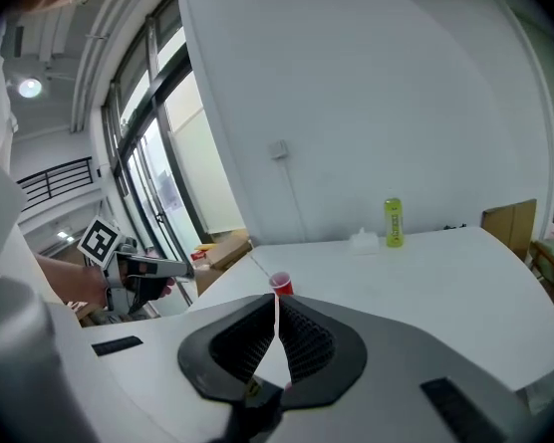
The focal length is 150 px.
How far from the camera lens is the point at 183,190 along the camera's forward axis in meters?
1.503

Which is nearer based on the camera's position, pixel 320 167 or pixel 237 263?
pixel 320 167

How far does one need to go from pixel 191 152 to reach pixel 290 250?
4.429 feet

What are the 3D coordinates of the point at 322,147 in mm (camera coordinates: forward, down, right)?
(646, -345, 212)

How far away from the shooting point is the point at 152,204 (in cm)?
184.5

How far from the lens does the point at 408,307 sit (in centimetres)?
26.4

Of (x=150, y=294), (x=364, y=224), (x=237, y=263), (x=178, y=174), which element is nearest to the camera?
(x=150, y=294)

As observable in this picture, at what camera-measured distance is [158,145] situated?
1.419 metres

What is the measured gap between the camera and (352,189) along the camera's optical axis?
66.8 centimetres

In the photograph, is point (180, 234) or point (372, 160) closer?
point (372, 160)

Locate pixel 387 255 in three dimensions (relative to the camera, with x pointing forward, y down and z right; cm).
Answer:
(45.5, 12.0, 38.7)

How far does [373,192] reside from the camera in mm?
635

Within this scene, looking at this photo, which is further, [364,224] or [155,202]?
[155,202]

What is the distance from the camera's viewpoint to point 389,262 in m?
0.422

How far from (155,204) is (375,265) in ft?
8.184

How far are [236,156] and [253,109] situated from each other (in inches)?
11.06

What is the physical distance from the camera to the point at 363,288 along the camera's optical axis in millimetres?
381

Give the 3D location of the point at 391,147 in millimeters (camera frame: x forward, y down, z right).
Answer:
(530, -325, 503)

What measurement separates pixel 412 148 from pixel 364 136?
8.99 inches

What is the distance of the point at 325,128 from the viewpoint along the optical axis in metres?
0.606

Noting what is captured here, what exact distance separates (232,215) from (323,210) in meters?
0.901

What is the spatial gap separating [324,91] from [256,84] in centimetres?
35.1

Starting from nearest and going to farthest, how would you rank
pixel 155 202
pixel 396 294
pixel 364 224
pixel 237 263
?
pixel 396 294 → pixel 364 224 → pixel 237 263 → pixel 155 202
